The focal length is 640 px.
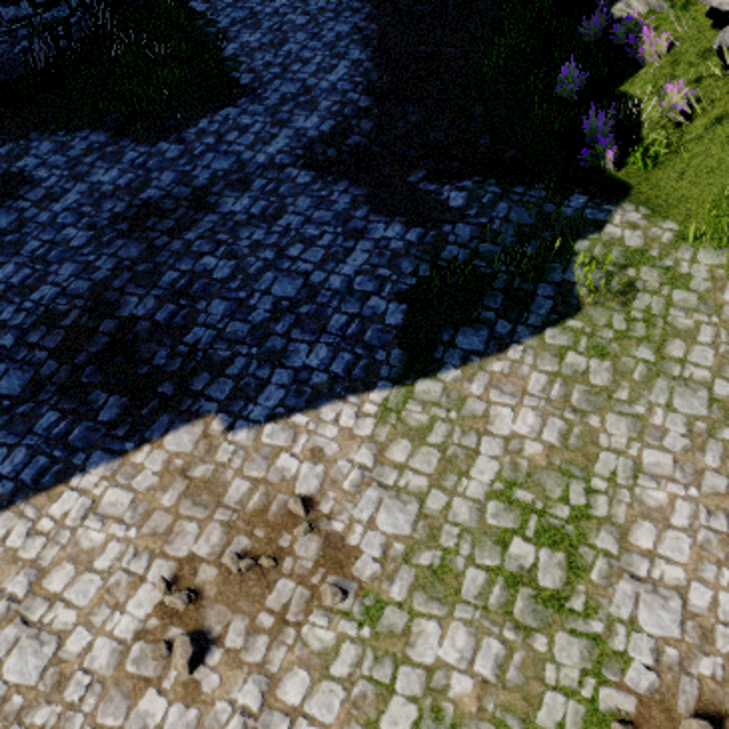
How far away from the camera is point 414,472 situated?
7.32 meters

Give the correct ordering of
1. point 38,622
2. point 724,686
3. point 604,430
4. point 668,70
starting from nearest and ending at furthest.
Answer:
point 724,686, point 38,622, point 604,430, point 668,70

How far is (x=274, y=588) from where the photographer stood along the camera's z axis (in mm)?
6506

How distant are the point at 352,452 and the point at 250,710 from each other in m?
2.89

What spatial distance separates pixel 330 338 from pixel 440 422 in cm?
194

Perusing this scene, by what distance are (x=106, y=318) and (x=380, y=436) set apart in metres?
4.43

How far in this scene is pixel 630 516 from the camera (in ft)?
22.7

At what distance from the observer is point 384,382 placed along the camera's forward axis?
26.7 ft

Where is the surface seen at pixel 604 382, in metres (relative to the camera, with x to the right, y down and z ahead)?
(3.01, 0.24, 8.06)

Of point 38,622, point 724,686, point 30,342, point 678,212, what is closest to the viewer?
point 724,686

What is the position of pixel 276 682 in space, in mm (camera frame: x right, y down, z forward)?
(-832, 3006, 5944)

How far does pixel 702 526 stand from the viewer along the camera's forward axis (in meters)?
6.83

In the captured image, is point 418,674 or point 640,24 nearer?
point 418,674

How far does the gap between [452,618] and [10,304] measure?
7.81 meters

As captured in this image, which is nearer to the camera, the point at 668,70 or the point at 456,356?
the point at 456,356

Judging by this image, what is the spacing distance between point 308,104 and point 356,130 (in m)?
1.31

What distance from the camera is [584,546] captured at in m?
6.73

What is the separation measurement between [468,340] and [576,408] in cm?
164

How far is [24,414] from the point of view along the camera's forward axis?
321 inches

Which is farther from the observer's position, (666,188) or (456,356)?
(666,188)

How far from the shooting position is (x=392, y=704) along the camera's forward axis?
5.81 metres

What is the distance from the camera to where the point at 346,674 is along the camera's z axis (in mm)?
5977

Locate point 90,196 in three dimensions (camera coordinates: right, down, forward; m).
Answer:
(-4.86, -2.96, 11.38)
